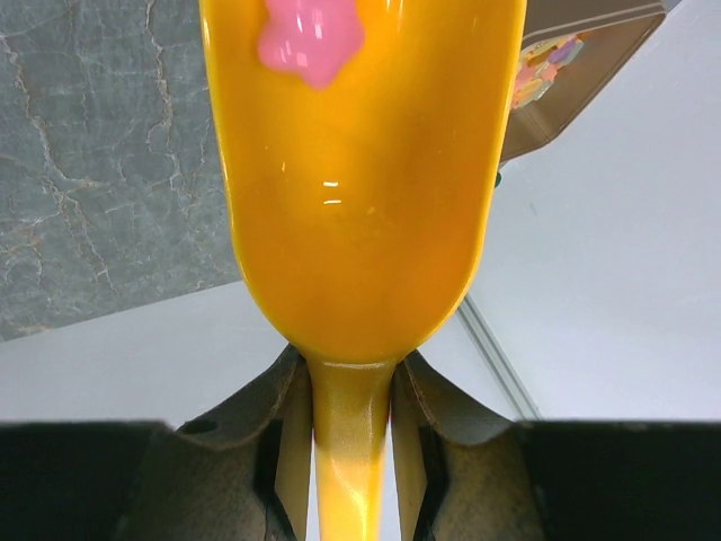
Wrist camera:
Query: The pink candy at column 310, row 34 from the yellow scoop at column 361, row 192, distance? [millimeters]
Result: Somewhere around 33 mm.
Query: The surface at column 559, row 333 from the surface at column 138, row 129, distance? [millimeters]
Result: Somewhere around 666 mm.
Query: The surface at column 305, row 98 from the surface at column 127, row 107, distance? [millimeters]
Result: Somewhere around 228 mm.
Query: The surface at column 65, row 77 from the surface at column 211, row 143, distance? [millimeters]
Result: Somewhere around 110 mm.
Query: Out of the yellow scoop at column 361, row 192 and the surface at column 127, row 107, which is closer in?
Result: The yellow scoop at column 361, row 192, it seems.
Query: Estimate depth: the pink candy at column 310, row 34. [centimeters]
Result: 9 cm or so.
